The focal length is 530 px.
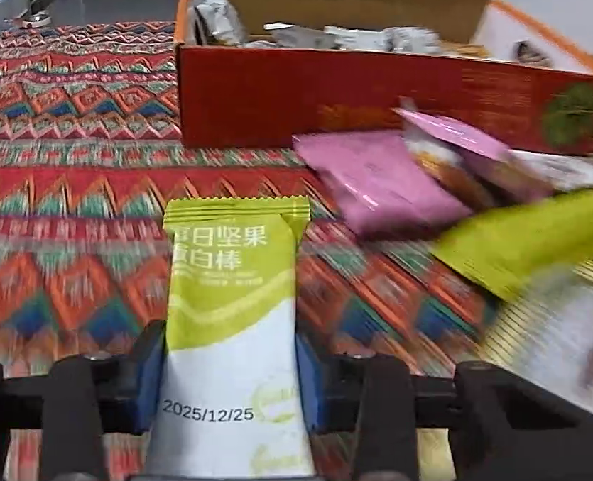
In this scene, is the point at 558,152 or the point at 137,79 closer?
the point at 558,152

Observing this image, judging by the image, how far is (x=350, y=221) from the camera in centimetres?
26.8

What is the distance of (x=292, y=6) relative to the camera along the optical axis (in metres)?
0.489

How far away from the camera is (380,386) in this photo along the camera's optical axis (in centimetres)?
9.6

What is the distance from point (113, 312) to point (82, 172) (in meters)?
0.120

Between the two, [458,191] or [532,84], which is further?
[532,84]

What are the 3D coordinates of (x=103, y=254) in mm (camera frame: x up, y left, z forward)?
(-8, 94, 247)

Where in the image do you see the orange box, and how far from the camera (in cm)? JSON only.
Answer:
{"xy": [377, 99], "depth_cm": 32.3}

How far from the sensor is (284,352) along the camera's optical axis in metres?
0.132

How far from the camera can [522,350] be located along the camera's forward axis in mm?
214

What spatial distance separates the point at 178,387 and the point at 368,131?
0.829 feet

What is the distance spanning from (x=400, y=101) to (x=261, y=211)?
0.186m

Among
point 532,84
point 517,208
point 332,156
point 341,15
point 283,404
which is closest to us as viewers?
point 283,404

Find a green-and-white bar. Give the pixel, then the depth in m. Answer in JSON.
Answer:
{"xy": [231, 325], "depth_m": 0.138}

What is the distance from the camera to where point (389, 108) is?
330 millimetres

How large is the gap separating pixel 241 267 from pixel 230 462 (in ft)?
0.208

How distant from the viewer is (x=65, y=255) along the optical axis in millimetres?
243

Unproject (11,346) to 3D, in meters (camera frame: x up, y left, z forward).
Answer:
(-0.046, 0.117, 0.196)

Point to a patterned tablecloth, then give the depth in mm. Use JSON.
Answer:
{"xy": [8, 184], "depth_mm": 283}

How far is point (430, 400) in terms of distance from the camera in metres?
0.098
